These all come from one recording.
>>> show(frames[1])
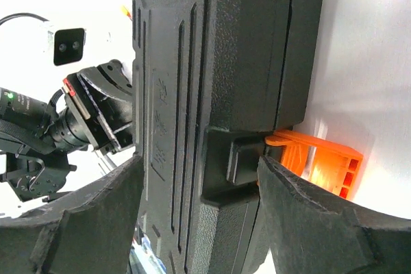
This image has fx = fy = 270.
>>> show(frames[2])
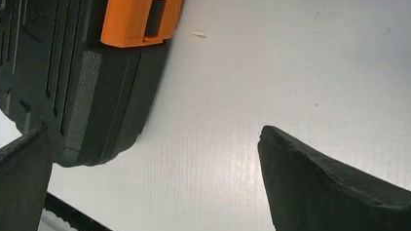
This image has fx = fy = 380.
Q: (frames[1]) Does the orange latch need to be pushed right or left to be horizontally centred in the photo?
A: left
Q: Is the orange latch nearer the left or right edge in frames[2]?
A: left
